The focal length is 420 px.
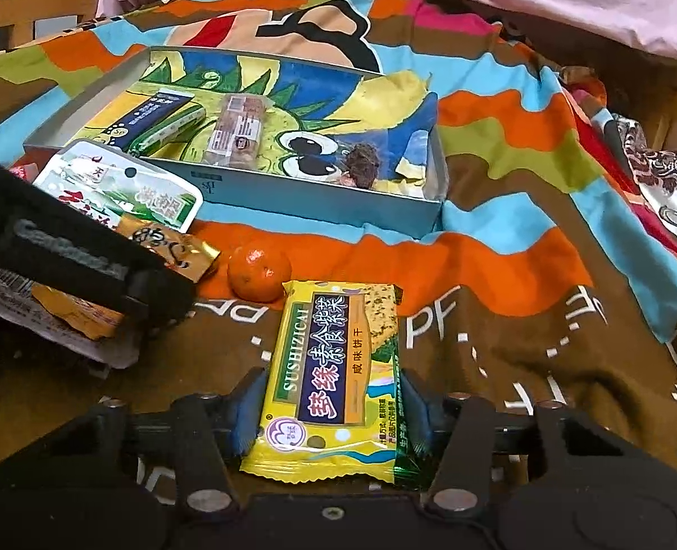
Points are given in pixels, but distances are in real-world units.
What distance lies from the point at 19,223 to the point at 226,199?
0.22 m

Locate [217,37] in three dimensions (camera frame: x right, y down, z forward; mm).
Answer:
(-157, -312, 472)

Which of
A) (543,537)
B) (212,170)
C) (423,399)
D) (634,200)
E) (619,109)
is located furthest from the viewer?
(619,109)

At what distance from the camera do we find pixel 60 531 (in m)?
0.04

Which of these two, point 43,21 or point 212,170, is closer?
point 212,170

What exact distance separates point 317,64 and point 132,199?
0.31 metres

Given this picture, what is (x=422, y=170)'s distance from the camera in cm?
34.8

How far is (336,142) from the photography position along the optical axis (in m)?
0.38

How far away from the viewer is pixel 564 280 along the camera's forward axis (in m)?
0.20

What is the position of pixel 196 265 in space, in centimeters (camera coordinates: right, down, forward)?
(-7.2, -0.5, 20.6)

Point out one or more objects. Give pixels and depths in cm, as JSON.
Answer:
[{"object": "patterned cloth", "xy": [525, 341], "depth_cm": 17.4}]

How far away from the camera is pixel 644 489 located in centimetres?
4.9

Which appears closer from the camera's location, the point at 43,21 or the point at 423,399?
the point at 423,399

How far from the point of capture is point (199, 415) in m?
0.08

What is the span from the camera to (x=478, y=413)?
0.288 ft

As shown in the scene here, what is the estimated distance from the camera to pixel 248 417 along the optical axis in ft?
0.35

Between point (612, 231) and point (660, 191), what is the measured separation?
17.2 centimetres

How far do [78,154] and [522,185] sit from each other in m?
0.33
